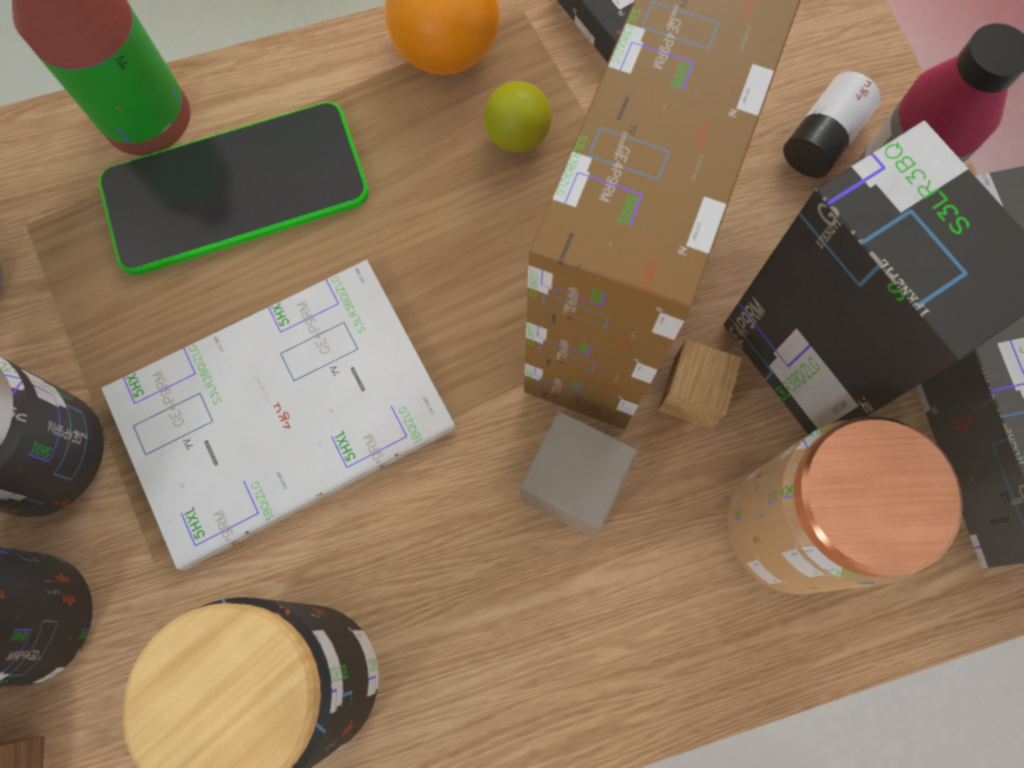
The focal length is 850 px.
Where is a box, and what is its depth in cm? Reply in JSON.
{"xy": [881, 283], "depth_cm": 35.4}
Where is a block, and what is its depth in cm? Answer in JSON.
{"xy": [577, 474], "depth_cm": 44.5}
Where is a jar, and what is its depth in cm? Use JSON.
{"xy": [847, 509], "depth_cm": 35.9}
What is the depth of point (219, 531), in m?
0.474
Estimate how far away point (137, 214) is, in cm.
53.1
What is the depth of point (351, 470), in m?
0.483
